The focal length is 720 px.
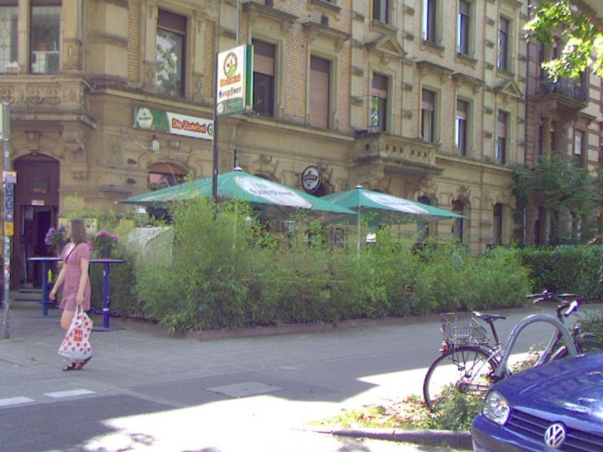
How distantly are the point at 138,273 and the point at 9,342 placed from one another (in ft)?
10.7

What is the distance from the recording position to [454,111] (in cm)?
2832

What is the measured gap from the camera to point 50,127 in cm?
1642

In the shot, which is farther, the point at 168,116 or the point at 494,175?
the point at 494,175

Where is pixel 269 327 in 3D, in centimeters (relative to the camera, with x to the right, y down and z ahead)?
(-56, 170, 1236)

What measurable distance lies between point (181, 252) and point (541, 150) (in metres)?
25.4

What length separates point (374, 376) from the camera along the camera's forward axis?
333 inches

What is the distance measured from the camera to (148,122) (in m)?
17.3

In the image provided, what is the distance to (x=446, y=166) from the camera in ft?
82.8

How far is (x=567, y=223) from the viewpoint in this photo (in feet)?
103

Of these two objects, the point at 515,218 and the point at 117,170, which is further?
the point at 515,218

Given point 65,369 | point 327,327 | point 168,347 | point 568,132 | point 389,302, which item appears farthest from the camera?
point 568,132

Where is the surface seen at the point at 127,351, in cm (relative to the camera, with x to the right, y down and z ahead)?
(-244, 169, 973)

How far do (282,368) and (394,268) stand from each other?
6.60 m

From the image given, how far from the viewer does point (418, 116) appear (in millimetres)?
26534

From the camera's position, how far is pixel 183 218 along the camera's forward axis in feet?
39.2

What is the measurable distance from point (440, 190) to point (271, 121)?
30.2 ft

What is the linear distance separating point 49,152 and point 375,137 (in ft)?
34.7

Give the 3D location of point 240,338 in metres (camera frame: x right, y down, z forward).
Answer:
(-0.99, 1.74, 11.34)

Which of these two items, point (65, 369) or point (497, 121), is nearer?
point (65, 369)

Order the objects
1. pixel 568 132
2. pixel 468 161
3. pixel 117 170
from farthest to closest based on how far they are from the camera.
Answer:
1. pixel 568 132
2. pixel 468 161
3. pixel 117 170

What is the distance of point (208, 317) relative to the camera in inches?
458

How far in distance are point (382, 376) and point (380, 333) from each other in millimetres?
4333
